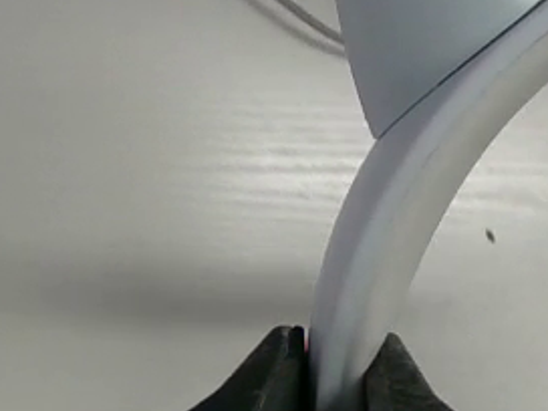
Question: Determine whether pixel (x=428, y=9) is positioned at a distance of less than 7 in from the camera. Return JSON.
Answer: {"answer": true}

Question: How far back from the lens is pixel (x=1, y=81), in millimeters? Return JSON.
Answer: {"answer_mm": 323}

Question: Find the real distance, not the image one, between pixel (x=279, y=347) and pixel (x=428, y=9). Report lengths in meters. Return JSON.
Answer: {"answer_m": 0.059}

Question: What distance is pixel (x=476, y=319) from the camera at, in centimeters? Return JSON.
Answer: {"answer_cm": 34.3}

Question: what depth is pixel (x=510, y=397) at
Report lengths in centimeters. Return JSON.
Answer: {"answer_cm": 34.1}

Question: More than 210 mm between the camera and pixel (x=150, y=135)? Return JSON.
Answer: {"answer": true}

